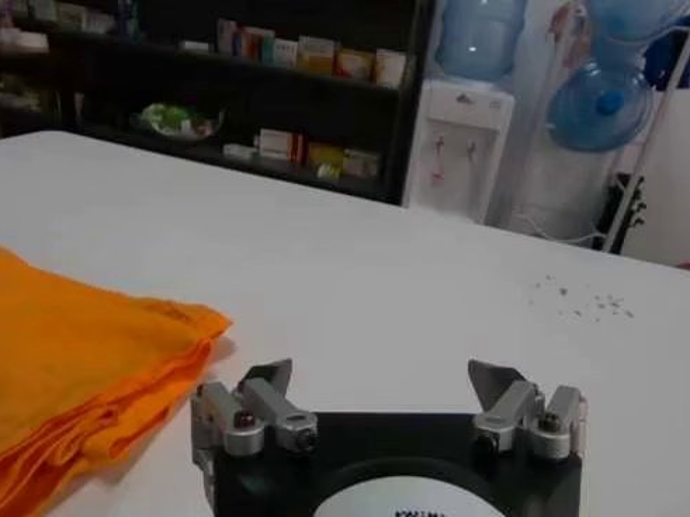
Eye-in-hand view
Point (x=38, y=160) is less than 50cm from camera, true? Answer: no
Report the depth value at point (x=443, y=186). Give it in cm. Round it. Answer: 163cm
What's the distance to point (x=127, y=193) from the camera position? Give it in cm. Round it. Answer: 63cm
